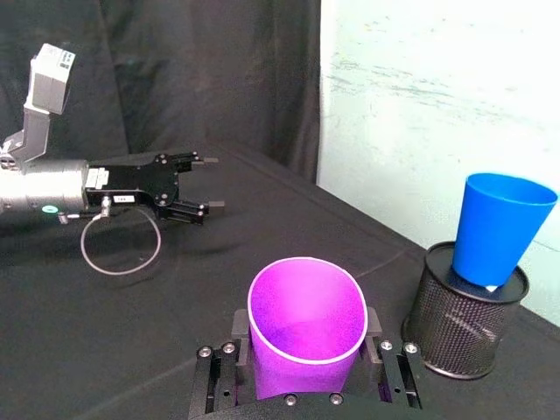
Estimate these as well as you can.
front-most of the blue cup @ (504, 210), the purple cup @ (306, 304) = the purple cup
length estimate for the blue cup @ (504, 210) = 9 centimeters
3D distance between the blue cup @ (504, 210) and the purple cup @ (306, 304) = 17 centimeters
